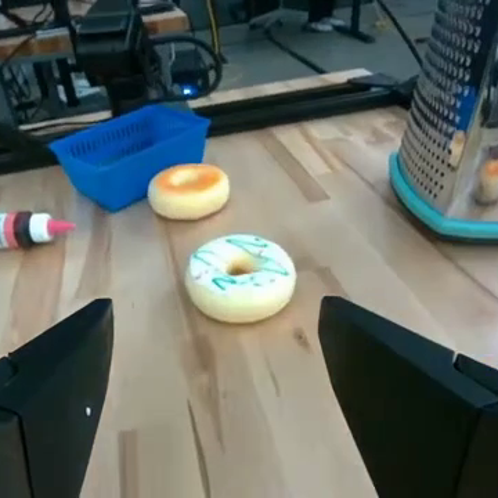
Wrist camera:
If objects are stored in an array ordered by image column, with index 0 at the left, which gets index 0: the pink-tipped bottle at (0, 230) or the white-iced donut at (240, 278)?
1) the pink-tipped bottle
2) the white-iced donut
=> 1) the pink-tipped bottle
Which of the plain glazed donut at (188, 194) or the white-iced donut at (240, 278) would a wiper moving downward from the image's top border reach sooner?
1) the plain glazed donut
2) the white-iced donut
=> 1) the plain glazed donut
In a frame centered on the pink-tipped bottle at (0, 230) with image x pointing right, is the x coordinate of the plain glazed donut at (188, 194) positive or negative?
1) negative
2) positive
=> 2) positive
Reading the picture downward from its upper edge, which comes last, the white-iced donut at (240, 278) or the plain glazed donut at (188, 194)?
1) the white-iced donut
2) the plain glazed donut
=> 1) the white-iced donut
